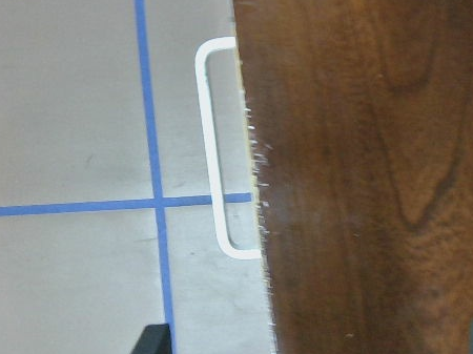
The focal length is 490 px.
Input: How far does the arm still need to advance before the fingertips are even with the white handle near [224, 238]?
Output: 14.3 inches
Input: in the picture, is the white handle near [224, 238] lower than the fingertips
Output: No
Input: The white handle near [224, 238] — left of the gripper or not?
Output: Yes
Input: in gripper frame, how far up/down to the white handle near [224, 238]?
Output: Down 2.9 inches
